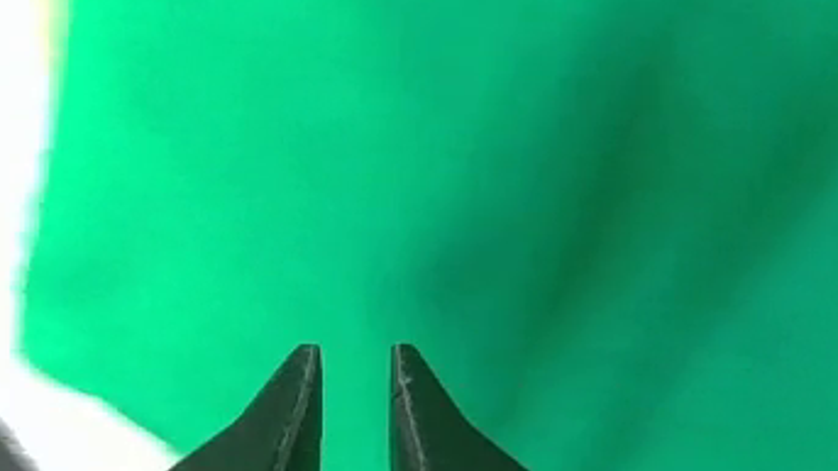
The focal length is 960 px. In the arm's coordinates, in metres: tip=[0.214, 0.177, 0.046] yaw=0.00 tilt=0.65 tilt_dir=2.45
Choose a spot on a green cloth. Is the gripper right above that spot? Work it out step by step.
Green cloth: at (631, 30)
Spot straight below the gripper: (451, 273)
Error right in the picture ≈ 0.028 m
Error up in the picture ≈ 0.049 m
Picture right, in the arm's axes = (cos(yaw), sin(yaw)) = (cos(0.00), sin(0.00)) = (1.000, 0.000)
Picture up, in the arm's axes = (-sin(yaw), cos(yaw)) = (0.000, 1.000)
Move = error right * picture right + error up * picture up = 0.028 * (1.000, 0.000) + 0.049 * (0.000, 1.000) = (0.028, 0.049) m
Goal = tip + move = (0.214, 0.177) + (0.028, 0.049) = (0.242, 0.226) m
Length of the move = sqrt(0.028^2 + 0.049^2) = 0.056 m
Lined up (within 0.02 m)? 0.056 >= 0.02, so no
